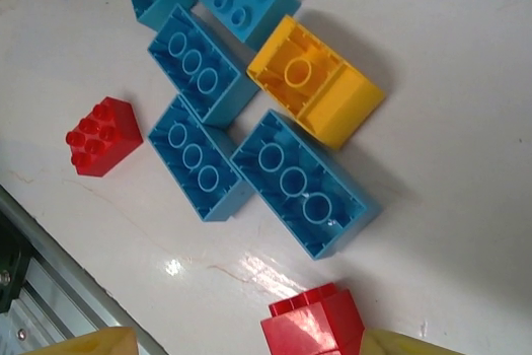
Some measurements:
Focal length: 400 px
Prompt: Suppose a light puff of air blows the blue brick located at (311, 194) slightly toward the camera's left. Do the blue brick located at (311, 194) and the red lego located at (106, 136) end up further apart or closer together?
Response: closer together

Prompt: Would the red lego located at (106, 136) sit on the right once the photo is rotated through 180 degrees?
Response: yes

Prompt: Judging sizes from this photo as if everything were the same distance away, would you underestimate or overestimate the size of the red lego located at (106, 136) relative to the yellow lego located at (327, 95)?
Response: underestimate

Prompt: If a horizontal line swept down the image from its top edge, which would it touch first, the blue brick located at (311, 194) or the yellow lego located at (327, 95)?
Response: the yellow lego

